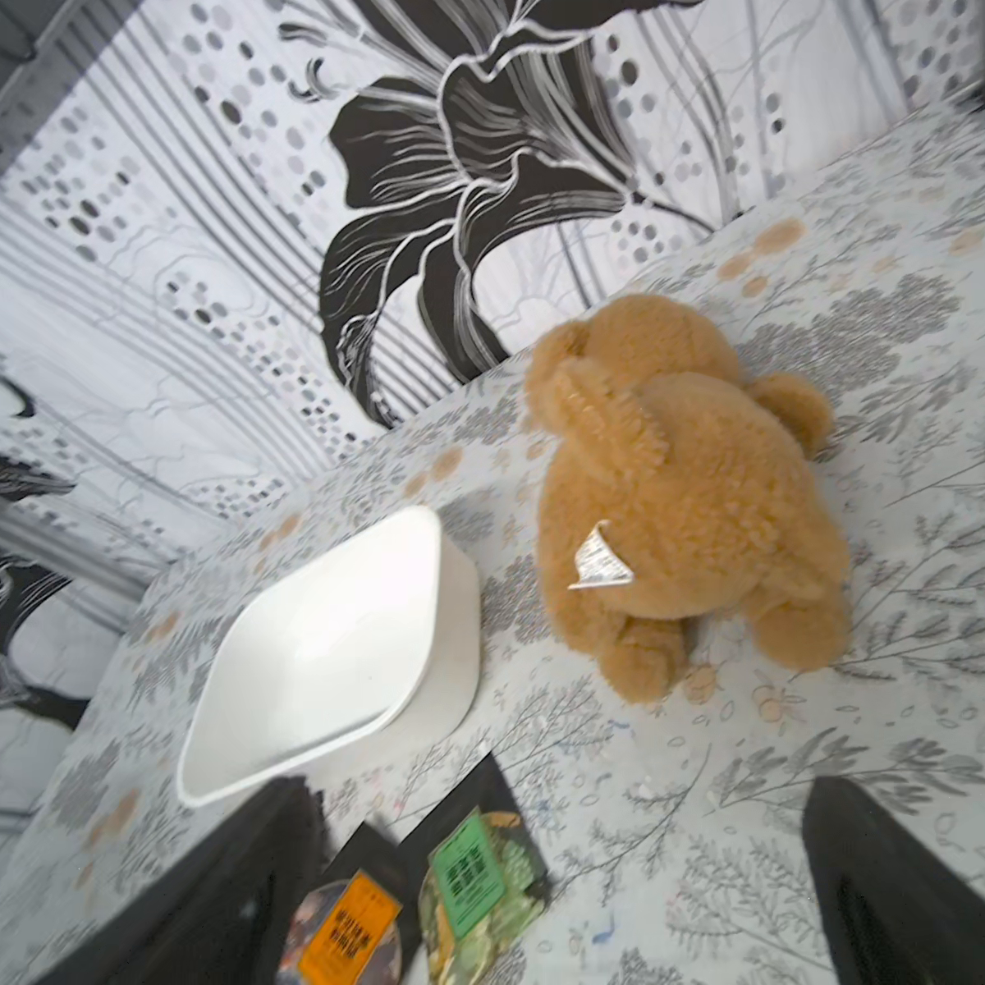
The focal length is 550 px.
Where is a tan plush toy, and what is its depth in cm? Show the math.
Position in the image: (683, 501)
Edge pixels: (539, 510), (812, 478)
Size in pixels = √((812 - 539)² + (510 - 478)²) = 275 px
Real size ≈ 11.3 cm
Distance = focal length · real size / size in pixels = 550 · 11.3 / 275 = 22.6 cm
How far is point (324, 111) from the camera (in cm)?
48.1
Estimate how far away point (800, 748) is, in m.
0.26
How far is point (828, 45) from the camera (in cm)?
46.1
